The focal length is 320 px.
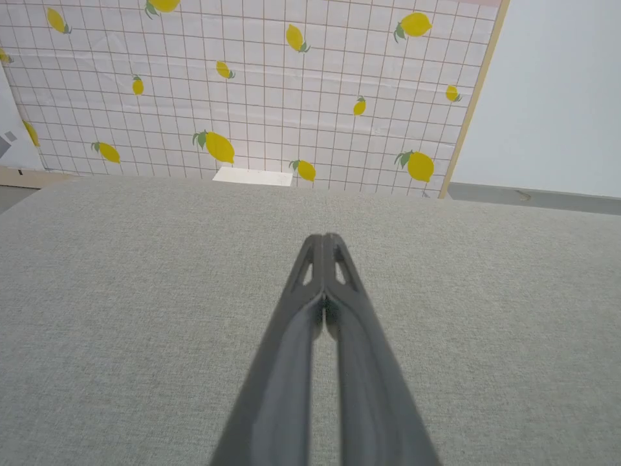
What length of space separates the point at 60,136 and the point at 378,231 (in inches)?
40.58

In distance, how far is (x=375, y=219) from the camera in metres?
0.37

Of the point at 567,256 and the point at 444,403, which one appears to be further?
the point at 567,256

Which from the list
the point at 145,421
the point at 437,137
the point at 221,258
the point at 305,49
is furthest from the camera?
the point at 437,137

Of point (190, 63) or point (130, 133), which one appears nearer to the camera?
point (190, 63)

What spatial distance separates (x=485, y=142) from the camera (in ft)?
3.43

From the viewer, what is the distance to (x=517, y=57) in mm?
891

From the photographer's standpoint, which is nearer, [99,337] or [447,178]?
[99,337]

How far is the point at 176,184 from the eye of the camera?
0.42 m

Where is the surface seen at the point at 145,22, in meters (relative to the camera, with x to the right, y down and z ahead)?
(-0.397, -0.505, 0.726)

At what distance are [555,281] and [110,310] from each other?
0.40m

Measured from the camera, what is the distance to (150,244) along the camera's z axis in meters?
0.31

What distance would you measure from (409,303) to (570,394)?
0.12 meters

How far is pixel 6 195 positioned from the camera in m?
1.00

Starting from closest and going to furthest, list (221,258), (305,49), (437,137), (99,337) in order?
(99,337) < (221,258) < (305,49) < (437,137)

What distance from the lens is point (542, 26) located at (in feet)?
2.76

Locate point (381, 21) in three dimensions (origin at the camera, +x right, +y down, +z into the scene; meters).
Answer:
(0.165, -0.494, 0.712)

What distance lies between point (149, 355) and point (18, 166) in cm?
116.2

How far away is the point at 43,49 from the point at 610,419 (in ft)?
3.96

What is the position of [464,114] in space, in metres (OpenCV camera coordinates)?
(0.413, -0.317, 0.828)

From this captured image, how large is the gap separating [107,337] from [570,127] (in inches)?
52.72

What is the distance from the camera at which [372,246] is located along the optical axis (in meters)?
0.33

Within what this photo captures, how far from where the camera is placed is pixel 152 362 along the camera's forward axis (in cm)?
21.3
